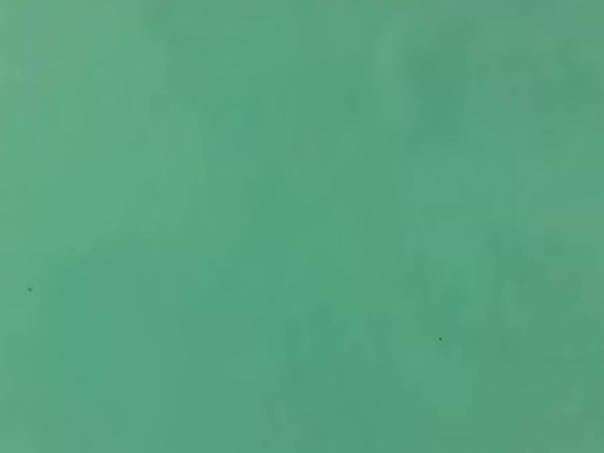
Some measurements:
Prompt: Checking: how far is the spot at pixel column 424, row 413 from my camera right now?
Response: 370 mm

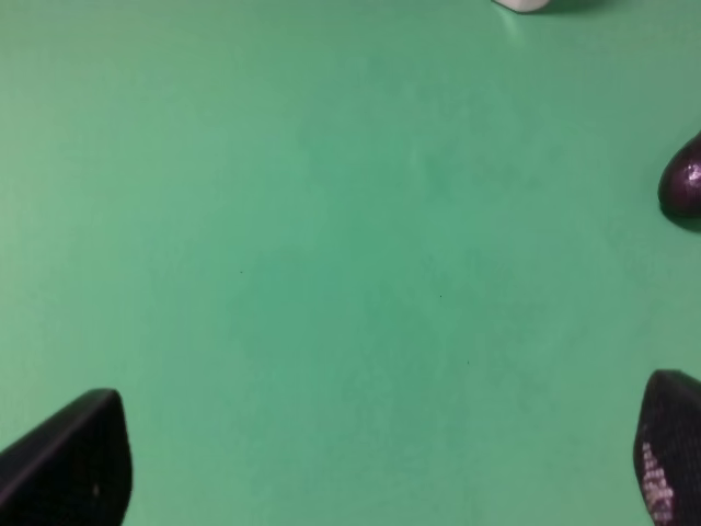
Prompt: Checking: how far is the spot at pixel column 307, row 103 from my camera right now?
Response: 439 mm

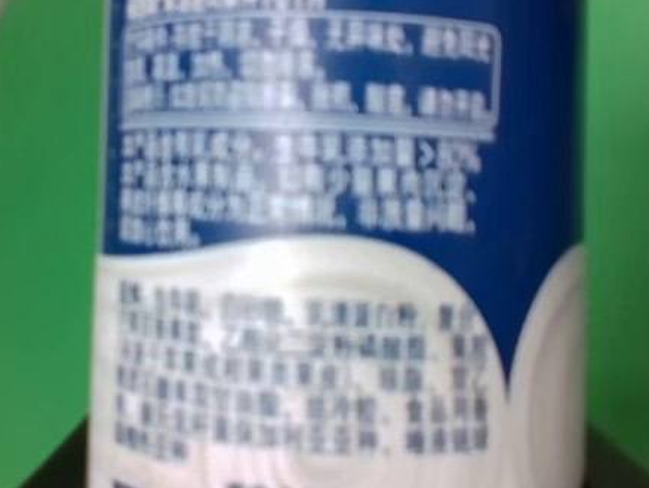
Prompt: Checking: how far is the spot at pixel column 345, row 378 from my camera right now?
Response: 73 mm

